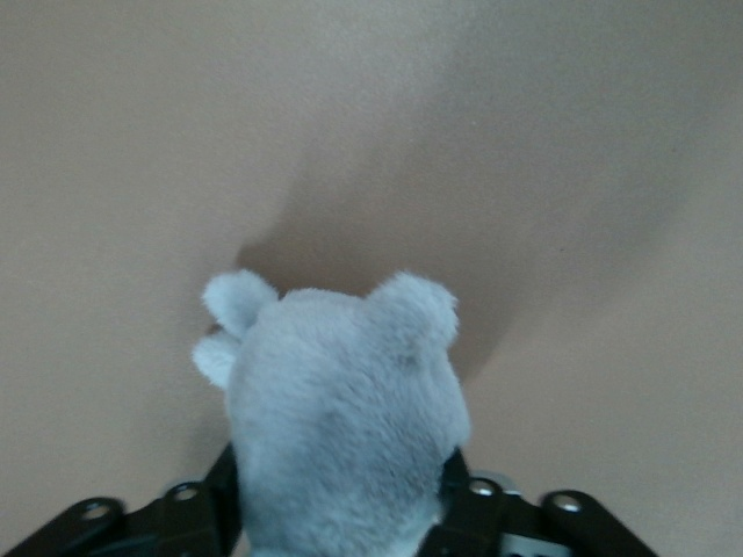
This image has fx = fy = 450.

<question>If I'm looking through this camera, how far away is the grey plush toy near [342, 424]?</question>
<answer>115 mm</answer>
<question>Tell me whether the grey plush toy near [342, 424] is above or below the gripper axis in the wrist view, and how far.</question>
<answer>Up by 28 mm</answer>
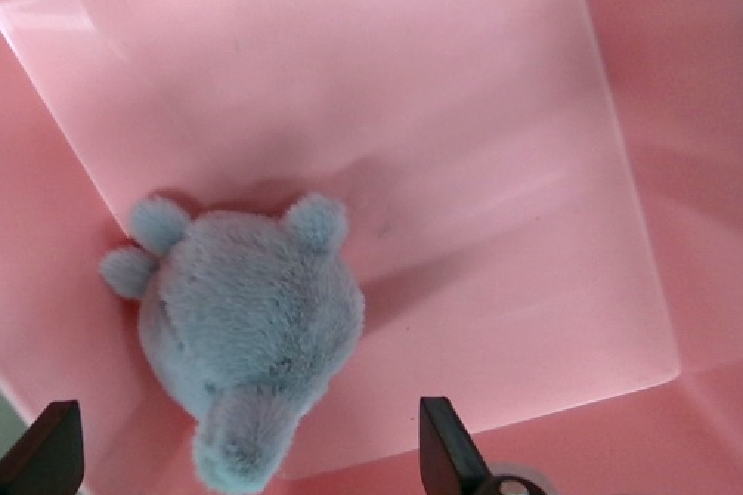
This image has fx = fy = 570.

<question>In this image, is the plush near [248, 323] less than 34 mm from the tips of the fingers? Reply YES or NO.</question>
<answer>NO</answer>
